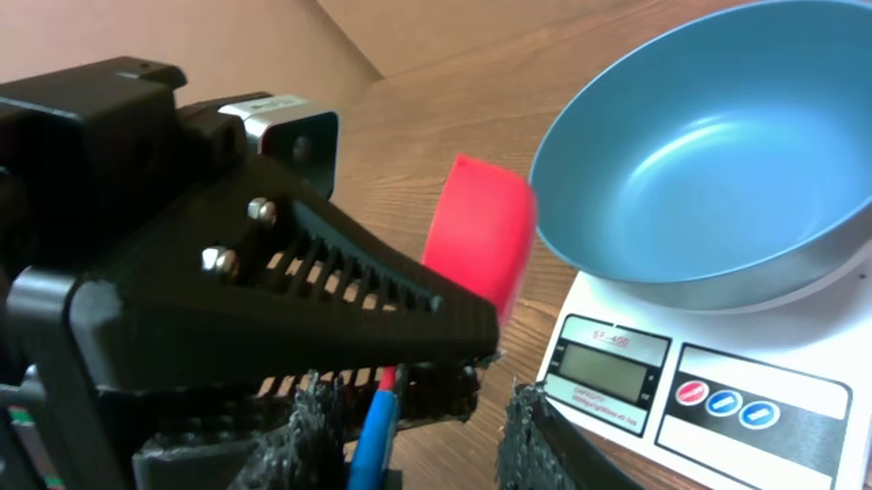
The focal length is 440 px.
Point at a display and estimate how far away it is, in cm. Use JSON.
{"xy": [609, 373], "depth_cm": 25.5}
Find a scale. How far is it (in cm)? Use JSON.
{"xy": [728, 394], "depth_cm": 21.1}
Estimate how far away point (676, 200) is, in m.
0.267
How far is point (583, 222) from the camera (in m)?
0.277
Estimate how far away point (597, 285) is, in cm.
28.7
